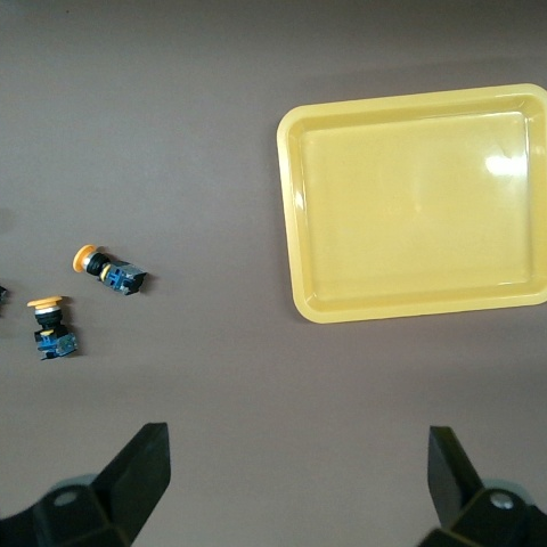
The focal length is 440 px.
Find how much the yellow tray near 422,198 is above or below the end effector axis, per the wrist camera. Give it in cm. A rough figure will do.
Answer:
up by 11
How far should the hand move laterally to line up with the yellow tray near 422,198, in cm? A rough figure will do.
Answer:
right by 13
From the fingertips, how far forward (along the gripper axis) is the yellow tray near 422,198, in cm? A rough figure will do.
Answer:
41
